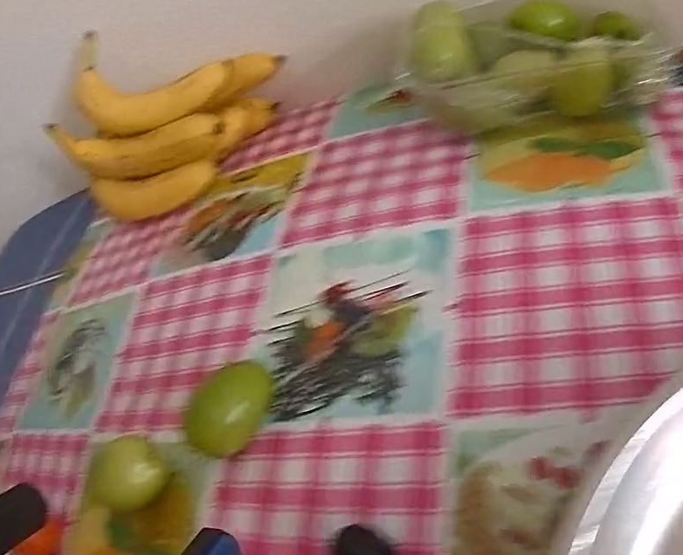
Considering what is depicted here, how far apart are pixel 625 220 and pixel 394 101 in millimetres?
241

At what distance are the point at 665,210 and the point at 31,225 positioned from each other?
0.762m

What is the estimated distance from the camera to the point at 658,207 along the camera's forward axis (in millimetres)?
250

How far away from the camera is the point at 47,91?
21.36 inches

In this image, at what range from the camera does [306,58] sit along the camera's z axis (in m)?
0.467

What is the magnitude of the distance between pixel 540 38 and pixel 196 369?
29.6cm

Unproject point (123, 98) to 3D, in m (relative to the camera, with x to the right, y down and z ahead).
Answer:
(-0.206, -0.170, 0.452)

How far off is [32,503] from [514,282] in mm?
240

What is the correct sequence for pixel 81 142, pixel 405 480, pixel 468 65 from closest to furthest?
pixel 405 480 < pixel 468 65 < pixel 81 142

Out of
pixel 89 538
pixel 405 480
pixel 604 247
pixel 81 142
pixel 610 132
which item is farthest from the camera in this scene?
pixel 81 142

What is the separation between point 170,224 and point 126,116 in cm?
11.1

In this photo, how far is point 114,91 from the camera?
45.8 centimetres

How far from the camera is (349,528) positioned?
0.636 ft

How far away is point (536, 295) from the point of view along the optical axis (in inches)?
9.76

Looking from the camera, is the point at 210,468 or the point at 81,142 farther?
the point at 81,142

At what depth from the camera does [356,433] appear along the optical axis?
242mm

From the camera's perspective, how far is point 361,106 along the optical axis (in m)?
0.455

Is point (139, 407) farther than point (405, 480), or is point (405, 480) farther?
point (139, 407)

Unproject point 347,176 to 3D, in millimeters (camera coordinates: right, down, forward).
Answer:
(2, -72, 382)

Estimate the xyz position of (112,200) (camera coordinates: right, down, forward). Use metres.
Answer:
(-0.225, -0.081, 0.488)

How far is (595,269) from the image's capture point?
0.798 feet

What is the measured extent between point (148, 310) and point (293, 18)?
0.272m

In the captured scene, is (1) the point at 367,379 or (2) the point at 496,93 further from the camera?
(2) the point at 496,93
